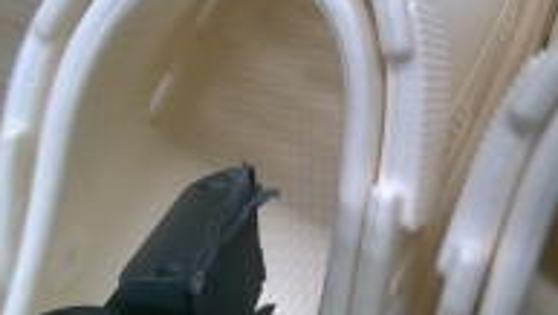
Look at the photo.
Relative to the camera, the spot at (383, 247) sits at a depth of 0.099 m.
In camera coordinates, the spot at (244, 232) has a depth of 0.091 m.
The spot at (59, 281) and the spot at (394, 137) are 0.090 m apart.
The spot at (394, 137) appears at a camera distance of 0.101 m.
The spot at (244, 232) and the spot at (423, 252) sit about 0.034 m from each other.
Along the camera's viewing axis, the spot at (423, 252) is 0.106 m out.
